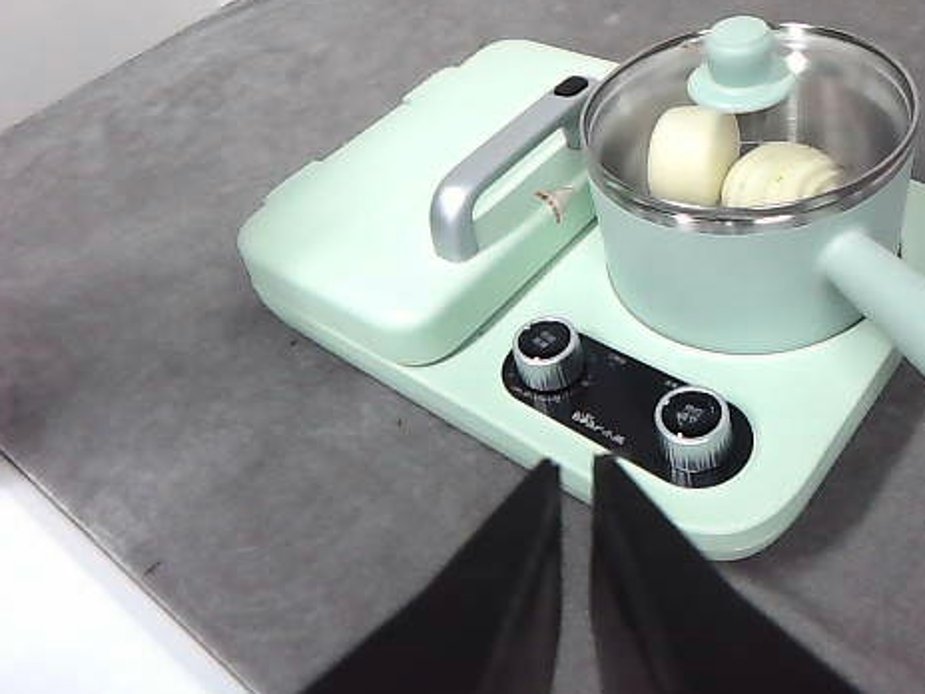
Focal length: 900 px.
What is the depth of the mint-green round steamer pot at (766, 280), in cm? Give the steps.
True size ≈ 14.9 cm
Edges: (617, 293), (907, 187)
Size in pixels = √((907 - 617)² + (293 - 187)²) = 309 px
Depth = focal length · true size / size in pixels = 900 · 14.9 / 309 = 43.4 cm
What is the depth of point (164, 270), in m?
0.653
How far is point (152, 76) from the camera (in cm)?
88.4
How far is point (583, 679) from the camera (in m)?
0.388
